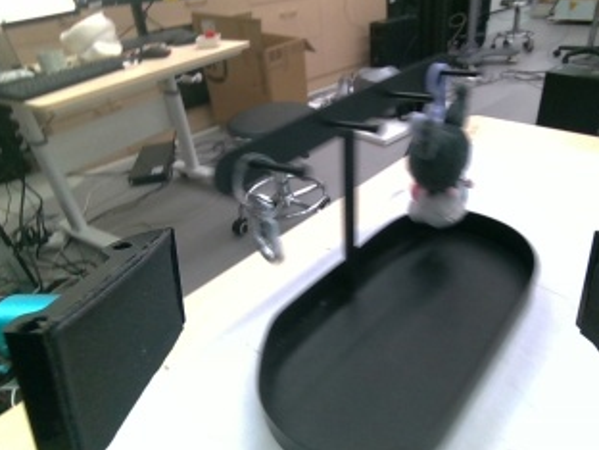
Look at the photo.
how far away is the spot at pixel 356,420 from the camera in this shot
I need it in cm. 29.1 cm.
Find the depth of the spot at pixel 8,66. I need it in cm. 151.8 cm.
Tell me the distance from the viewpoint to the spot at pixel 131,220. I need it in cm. 187.9 cm.
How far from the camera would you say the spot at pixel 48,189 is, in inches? 88.5 in.
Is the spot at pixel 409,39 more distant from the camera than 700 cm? No.
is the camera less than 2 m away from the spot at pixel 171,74 Yes.
